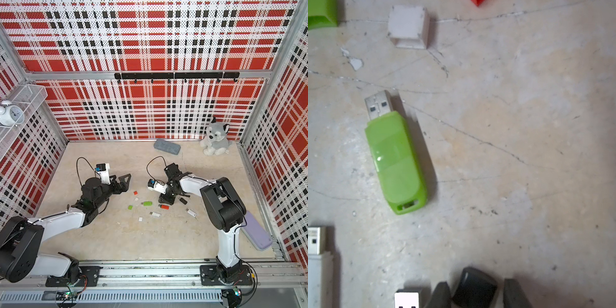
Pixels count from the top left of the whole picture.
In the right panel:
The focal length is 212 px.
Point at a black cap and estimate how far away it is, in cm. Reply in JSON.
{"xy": [474, 295], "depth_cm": 9.5}
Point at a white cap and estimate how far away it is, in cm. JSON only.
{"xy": [408, 26], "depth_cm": 10.2}
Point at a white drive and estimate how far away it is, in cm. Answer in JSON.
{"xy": [310, 287], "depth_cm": 10.0}
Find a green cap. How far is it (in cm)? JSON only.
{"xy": [315, 10], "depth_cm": 10.6}
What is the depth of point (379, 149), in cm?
9.8
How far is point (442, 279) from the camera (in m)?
0.102
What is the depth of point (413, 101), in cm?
10.8
